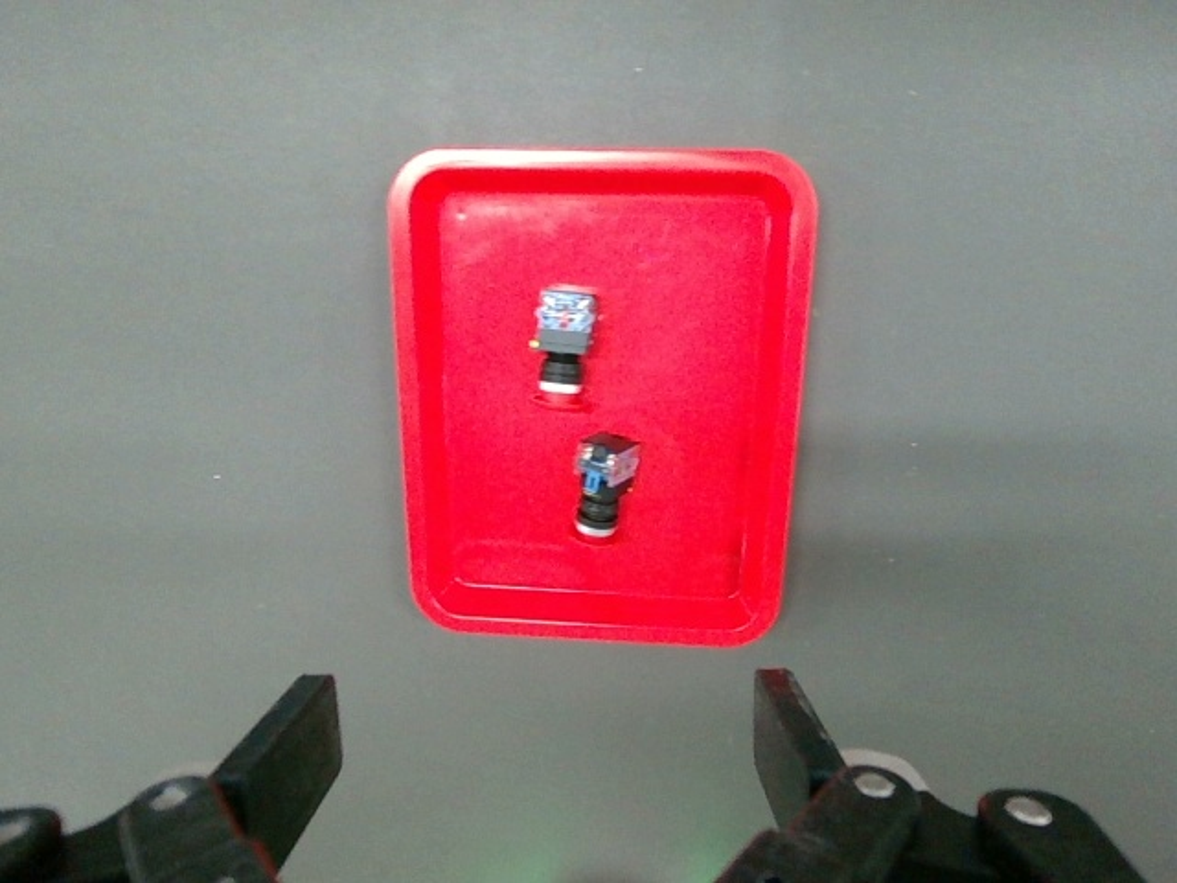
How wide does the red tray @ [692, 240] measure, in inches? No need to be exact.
10 inches
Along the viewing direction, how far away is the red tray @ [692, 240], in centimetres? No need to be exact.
46 centimetres
